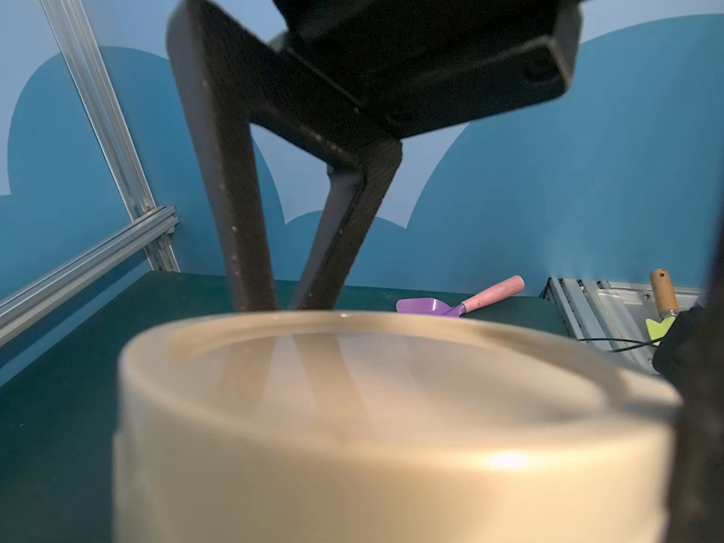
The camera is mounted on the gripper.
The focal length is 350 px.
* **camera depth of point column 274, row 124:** 91 mm
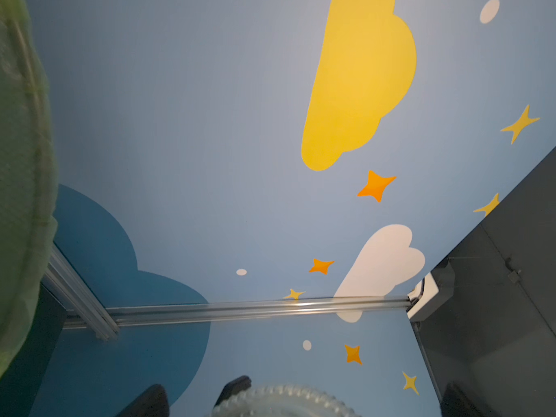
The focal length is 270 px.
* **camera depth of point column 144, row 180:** 433 mm
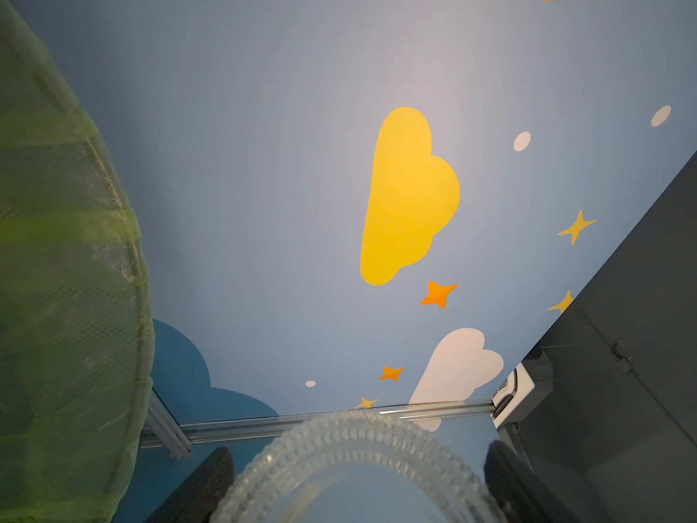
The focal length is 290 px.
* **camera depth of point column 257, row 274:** 440 mm
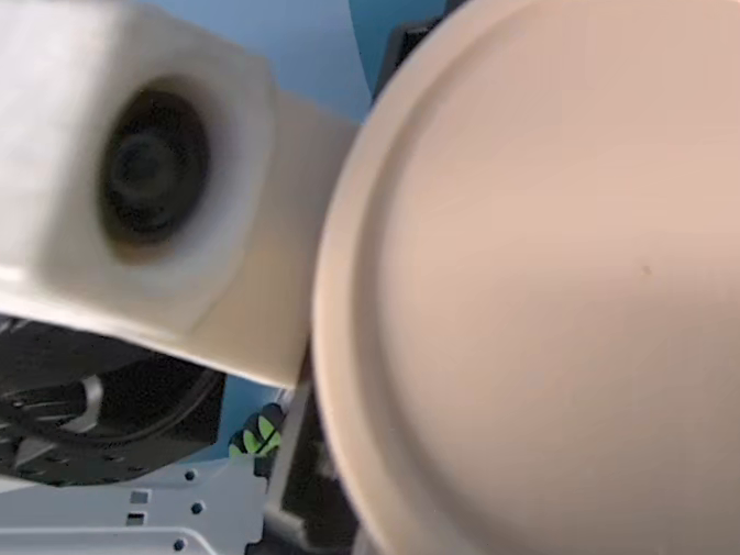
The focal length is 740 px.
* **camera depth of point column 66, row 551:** 492 mm
